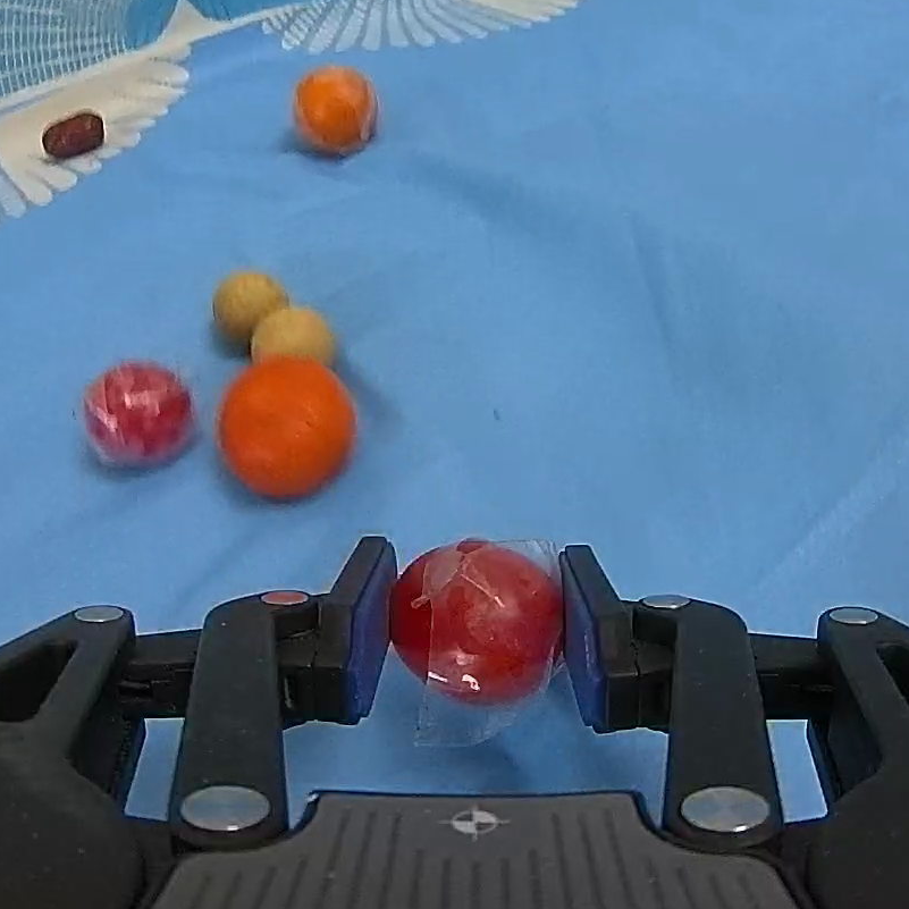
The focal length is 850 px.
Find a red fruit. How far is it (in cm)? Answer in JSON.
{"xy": [474, 614], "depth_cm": 12.3}
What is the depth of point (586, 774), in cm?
14.7
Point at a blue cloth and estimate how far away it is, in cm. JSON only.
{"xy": [790, 276], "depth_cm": 26.9}
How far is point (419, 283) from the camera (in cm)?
28.0
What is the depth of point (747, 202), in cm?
31.1
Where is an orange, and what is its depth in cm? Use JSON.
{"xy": [286, 409], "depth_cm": 20.8}
